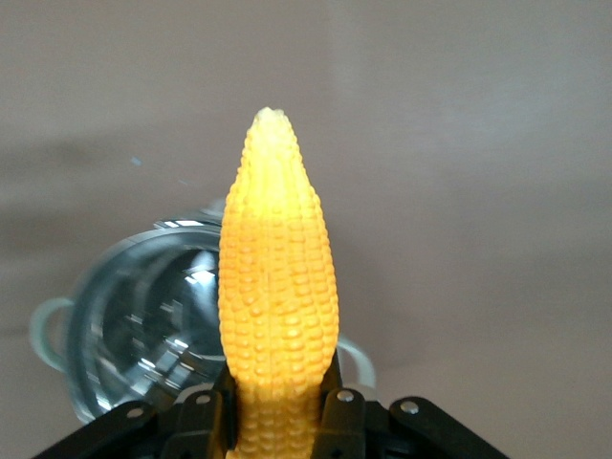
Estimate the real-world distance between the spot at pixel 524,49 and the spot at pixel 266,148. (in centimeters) Roughly 39 cm in a straight line.
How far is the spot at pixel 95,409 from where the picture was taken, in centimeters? Looks like 32 cm.
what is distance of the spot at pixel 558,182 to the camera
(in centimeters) 40 cm from the camera.
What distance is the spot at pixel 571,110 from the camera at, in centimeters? Around 39 cm.
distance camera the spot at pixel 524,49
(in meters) Around 0.39 m.
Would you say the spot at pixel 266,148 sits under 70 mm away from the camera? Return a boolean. false
